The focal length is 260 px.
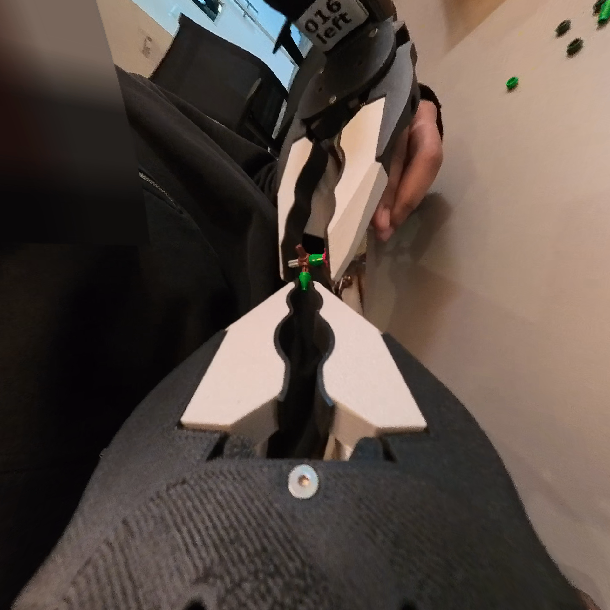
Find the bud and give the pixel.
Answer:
[304,281]

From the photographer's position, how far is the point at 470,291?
0.177m

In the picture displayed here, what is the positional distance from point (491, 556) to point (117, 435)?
78mm

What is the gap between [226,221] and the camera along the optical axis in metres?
0.270

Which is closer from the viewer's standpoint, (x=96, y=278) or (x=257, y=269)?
(x=96, y=278)

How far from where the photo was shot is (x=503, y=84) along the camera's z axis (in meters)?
0.212

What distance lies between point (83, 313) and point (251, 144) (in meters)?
0.331

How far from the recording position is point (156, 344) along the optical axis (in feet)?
0.700

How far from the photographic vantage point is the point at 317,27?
16.1cm

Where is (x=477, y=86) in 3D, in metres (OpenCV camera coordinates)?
(0.156, -0.198, 0.232)

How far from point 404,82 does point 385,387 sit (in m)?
0.154

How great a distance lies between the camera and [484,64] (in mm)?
234

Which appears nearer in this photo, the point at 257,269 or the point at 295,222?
the point at 295,222

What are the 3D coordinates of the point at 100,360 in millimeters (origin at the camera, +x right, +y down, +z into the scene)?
(-154, 42, 193)

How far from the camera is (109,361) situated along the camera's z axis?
0.196 metres

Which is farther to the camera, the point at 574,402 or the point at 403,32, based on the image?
the point at 403,32

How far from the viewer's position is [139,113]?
0.253 metres

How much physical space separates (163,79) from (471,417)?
4.990 feet
